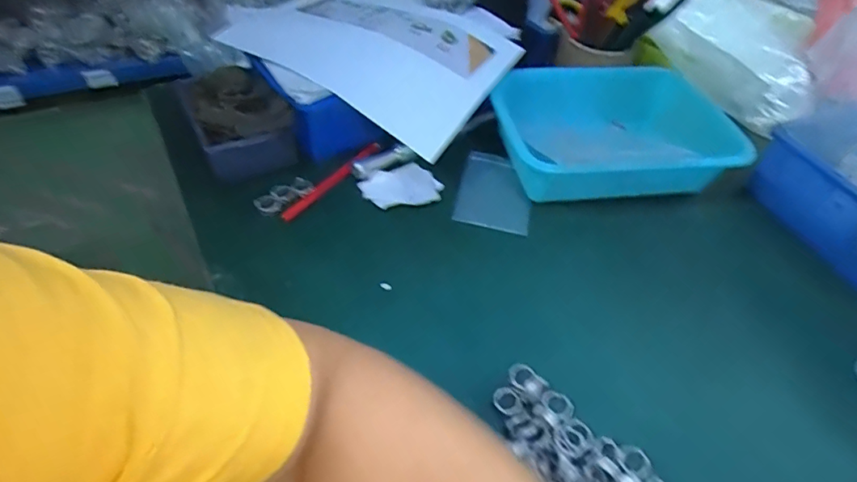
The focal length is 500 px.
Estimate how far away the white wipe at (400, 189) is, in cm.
56.6
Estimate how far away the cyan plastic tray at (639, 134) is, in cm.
58.2
